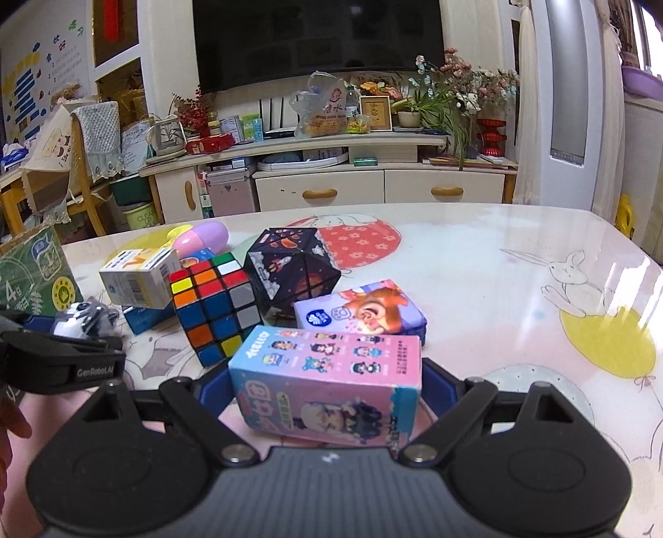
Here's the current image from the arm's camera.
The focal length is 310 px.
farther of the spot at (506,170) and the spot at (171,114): The spot at (171,114).
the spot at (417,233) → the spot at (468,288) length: 11.1 cm.
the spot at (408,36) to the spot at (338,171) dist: 77.5 cm.
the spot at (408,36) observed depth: 102.0 cm.
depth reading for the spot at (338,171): 117.0 cm.
